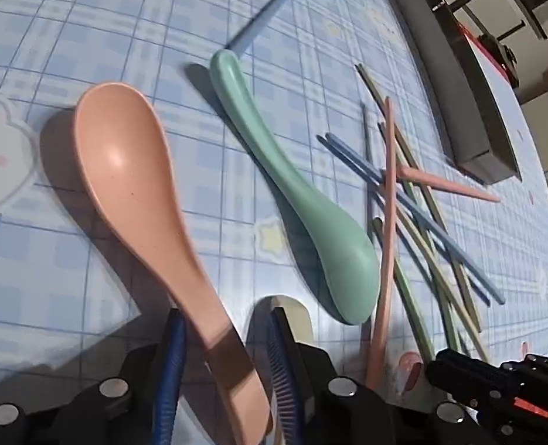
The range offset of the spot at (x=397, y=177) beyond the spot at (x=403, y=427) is 162 mm.
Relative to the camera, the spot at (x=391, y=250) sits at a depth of 190 mm.
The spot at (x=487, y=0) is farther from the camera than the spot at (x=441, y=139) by 884 mm.
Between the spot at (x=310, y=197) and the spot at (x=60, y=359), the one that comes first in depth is the spot at (x=60, y=359).
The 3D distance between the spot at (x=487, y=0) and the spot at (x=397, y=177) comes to 1640 mm.
